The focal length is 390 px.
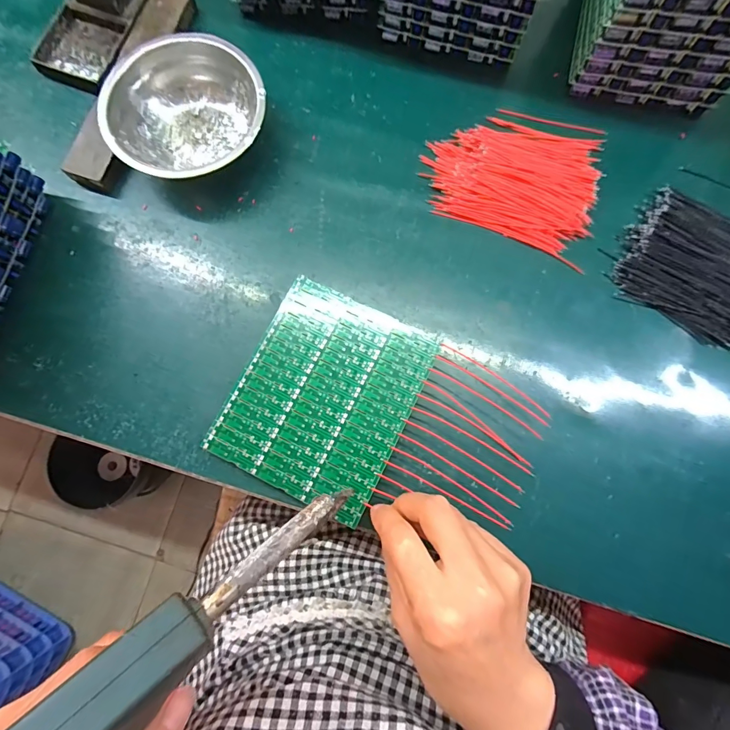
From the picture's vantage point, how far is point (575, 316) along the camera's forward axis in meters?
0.31

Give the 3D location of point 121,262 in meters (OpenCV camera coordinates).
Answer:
(-0.202, -0.085, 0.321)

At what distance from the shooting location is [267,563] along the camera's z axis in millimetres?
200

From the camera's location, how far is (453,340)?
309 mm

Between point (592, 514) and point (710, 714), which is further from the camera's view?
point (710, 714)

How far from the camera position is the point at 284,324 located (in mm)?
300

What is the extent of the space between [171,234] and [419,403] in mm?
249

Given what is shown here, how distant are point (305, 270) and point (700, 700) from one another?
57.6cm

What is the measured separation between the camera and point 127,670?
0.15m

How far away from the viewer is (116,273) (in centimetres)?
32.1

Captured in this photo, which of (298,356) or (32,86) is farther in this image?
(32,86)

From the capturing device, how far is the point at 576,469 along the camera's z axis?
0.29 m

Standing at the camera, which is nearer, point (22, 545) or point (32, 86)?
point (32, 86)

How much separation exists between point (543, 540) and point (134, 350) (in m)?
0.34

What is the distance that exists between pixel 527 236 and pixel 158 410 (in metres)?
0.33

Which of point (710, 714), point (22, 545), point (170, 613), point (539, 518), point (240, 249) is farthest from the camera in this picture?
point (22, 545)

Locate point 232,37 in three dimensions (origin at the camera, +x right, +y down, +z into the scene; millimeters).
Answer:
(-124, -305, 361)

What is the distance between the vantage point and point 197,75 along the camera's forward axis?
32.8cm

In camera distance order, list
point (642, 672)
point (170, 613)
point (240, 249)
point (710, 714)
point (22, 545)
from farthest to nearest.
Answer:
1. point (22, 545)
2. point (642, 672)
3. point (710, 714)
4. point (240, 249)
5. point (170, 613)

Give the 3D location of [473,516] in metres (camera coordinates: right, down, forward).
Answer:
(0.080, 0.111, 0.283)

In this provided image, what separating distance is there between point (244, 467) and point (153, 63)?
33.9 centimetres

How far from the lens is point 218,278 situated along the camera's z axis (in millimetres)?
320
